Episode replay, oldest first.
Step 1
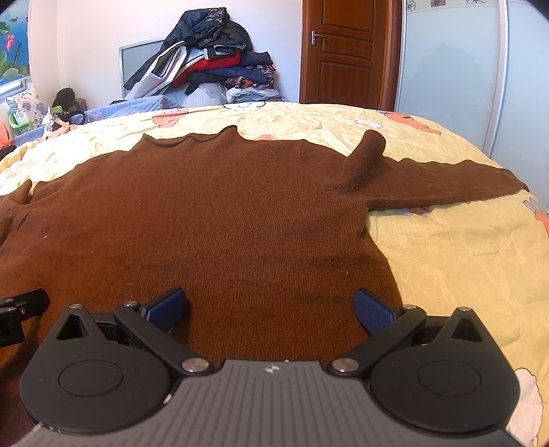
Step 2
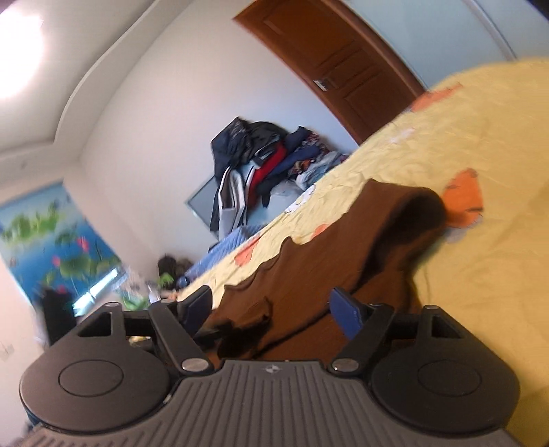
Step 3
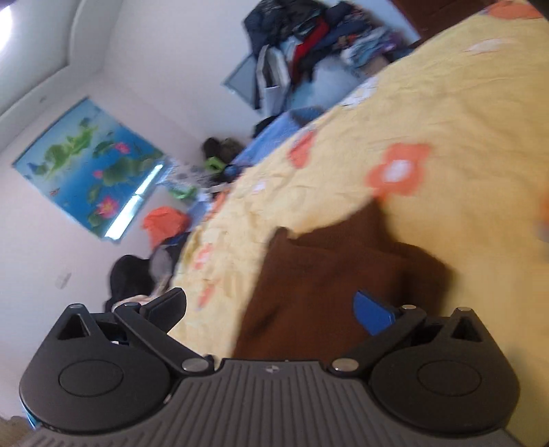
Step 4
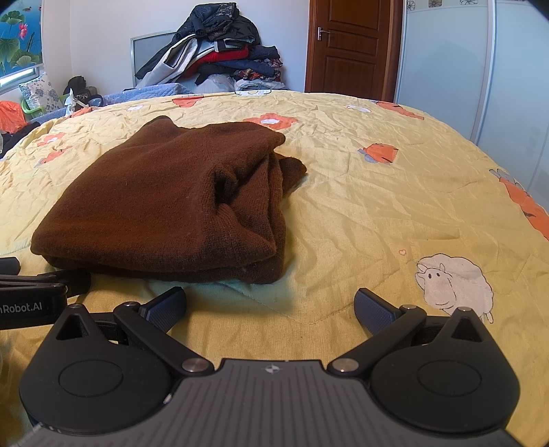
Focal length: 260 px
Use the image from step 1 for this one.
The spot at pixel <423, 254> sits 16.8 cm from the camera.
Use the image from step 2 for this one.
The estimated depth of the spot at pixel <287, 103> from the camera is 208.3 cm.
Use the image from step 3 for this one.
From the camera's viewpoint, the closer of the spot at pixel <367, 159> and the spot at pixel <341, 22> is the spot at pixel <367, 159>.
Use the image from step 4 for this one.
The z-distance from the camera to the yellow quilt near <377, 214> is 20.3 cm.
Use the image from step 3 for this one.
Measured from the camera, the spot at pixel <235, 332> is 33.8 cm away.
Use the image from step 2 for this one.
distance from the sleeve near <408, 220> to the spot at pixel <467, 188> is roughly 7.2 cm
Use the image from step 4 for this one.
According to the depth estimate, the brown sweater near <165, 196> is 15.7 cm from the camera.
